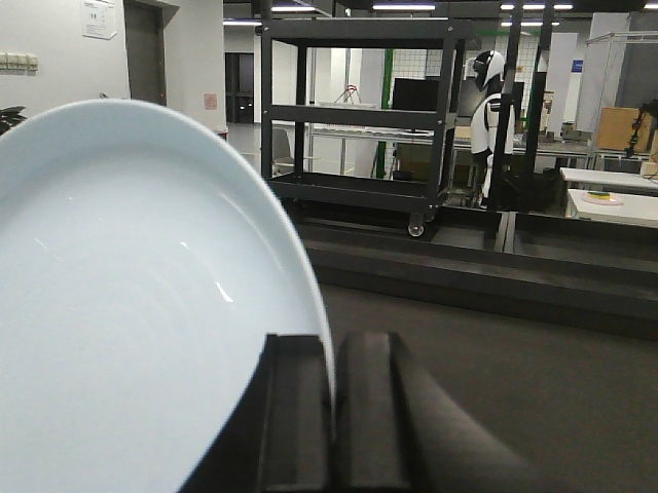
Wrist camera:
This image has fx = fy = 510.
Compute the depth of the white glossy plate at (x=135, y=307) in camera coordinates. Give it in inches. Around 6.5 inches.
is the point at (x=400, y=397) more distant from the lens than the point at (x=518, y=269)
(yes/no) no
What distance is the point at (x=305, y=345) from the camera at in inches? About 4.0 inches.
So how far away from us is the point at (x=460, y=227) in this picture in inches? Roughly 68.8 inches.
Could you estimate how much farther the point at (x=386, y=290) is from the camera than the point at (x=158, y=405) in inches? The point at (x=386, y=290) is farther by 33.9 inches.
